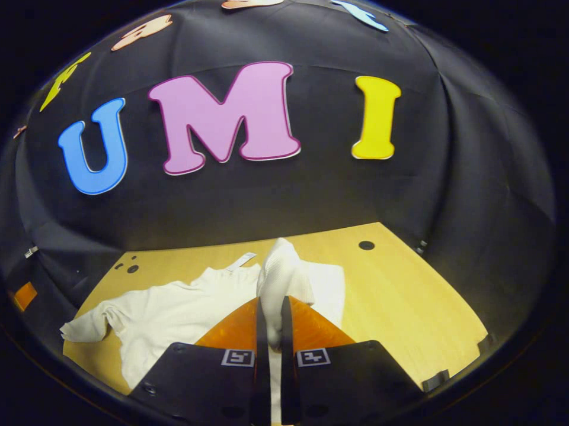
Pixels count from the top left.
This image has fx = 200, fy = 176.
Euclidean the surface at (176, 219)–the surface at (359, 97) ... 68.3 centimeters
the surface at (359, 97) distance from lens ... 39.9 centimeters
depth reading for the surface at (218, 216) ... 56.5 centimeters
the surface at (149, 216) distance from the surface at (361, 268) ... 67.7 centimeters
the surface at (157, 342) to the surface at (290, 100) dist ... 69.9 centimeters
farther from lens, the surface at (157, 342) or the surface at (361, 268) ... The surface at (361, 268)
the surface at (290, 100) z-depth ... 38.7 centimeters
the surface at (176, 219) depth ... 53.6 centimeters
